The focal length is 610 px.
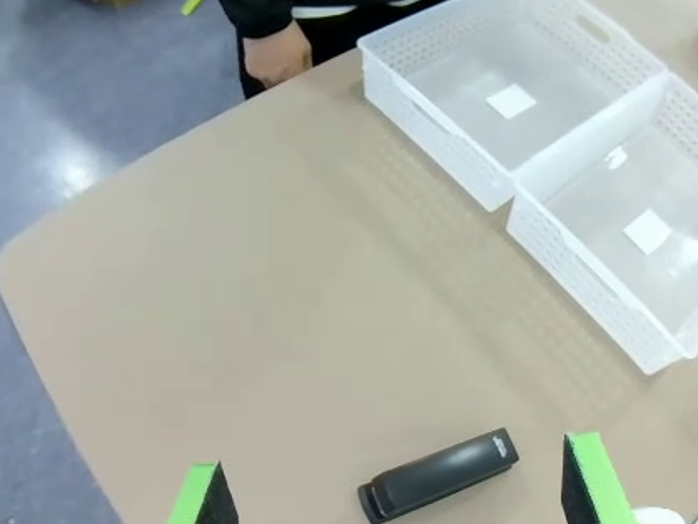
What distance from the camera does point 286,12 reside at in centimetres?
72.0

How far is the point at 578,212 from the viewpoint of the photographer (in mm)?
578

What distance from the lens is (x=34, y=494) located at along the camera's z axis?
4.095 ft

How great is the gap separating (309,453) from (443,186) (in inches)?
11.29

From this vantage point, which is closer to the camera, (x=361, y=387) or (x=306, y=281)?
(x=361, y=387)

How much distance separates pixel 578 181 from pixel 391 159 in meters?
0.20

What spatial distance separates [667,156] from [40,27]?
91.64 inches

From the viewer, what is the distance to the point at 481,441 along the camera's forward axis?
42.4cm

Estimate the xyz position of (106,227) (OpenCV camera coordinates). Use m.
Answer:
(-0.231, -0.034, 0.545)

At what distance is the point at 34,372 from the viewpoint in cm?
140.8

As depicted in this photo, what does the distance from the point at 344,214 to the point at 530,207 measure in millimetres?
170

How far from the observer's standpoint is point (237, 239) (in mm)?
545

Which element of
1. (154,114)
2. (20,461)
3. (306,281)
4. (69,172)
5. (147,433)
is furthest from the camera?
(154,114)

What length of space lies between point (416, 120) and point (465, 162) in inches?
2.57

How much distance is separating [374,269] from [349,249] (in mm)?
30

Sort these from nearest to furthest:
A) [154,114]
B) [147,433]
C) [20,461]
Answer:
[147,433]
[20,461]
[154,114]

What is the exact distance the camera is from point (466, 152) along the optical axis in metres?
0.54

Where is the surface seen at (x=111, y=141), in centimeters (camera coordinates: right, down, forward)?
(-75.2, -38.9, 179.9)

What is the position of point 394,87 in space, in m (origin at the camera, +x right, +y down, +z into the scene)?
(0.044, -0.167, 0.564)

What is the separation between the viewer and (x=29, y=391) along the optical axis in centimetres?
138.1

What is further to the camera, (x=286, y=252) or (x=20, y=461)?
(x=20, y=461)

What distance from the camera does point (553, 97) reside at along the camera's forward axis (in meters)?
0.66

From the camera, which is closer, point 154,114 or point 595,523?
point 595,523
